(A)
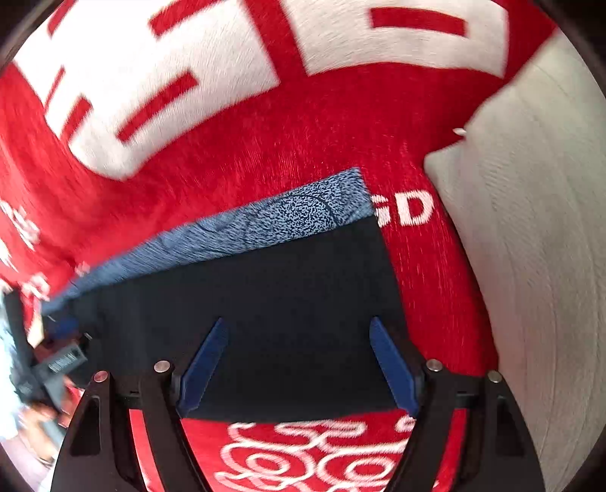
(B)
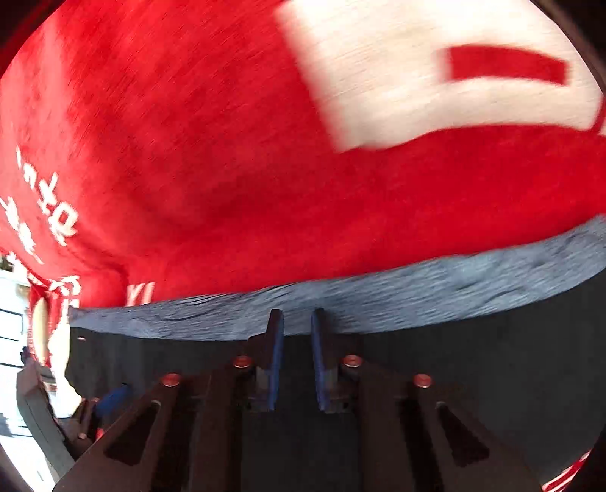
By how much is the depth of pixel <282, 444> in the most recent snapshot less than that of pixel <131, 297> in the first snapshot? 8.9 cm.
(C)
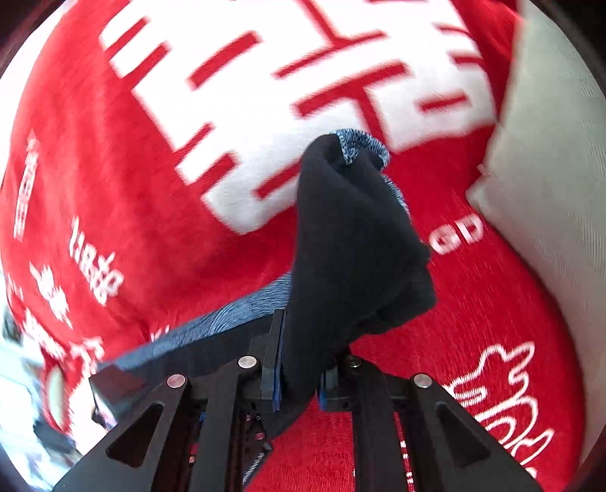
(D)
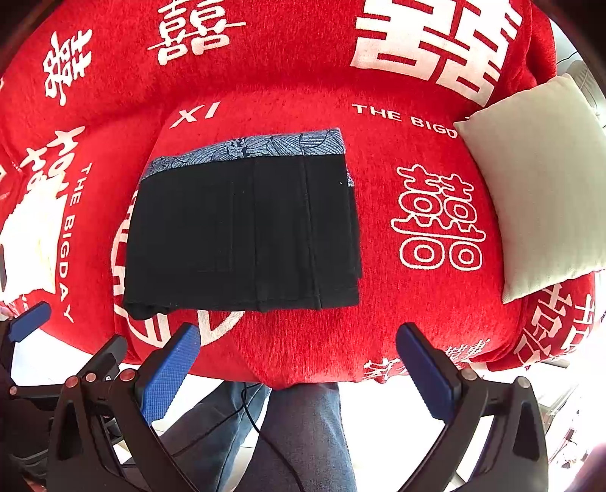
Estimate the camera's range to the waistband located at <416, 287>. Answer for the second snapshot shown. 12.4 cm.
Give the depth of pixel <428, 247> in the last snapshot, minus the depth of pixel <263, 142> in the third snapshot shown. 8.0 cm.
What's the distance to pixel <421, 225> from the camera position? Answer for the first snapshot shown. 15.9 cm.
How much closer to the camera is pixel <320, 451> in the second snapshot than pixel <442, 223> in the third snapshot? 14.8 cm.
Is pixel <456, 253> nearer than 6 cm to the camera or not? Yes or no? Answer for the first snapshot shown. No.
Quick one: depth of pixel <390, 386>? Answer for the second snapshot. 6.9 cm.
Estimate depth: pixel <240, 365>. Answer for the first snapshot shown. 15.4 cm.
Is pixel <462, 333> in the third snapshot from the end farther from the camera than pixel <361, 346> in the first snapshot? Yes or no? No.
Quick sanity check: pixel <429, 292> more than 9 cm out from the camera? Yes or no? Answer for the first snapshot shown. Yes.
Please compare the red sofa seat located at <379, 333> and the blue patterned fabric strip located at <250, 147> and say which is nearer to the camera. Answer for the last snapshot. The blue patterned fabric strip.
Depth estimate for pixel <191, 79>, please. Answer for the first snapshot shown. 11.5 cm.
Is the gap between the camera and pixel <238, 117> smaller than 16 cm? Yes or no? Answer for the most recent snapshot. No.
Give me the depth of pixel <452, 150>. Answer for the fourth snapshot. 35.0 cm.
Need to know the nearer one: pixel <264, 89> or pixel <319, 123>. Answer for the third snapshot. Pixel <264, 89>.
